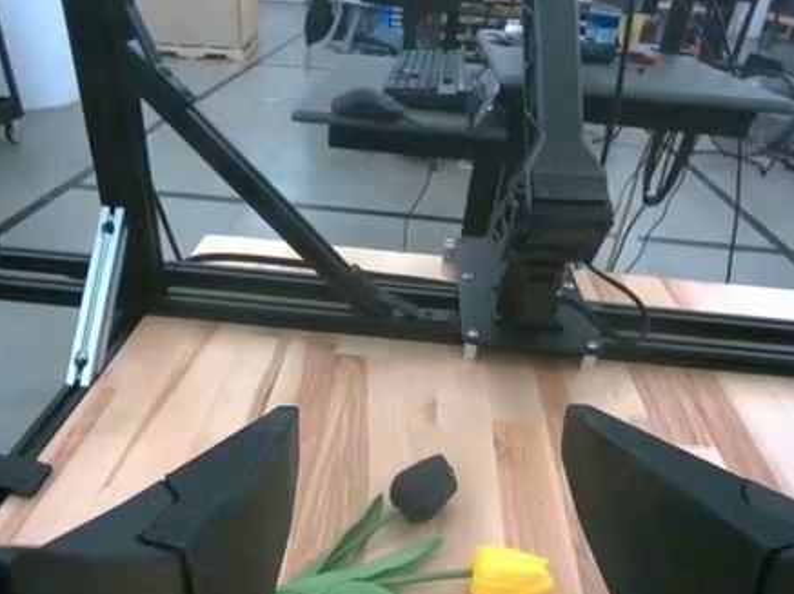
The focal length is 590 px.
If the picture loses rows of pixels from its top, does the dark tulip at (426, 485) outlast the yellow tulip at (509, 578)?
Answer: no
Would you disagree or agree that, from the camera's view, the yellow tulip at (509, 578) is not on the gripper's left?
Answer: agree
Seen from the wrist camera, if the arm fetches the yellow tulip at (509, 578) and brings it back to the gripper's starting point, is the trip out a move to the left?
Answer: no
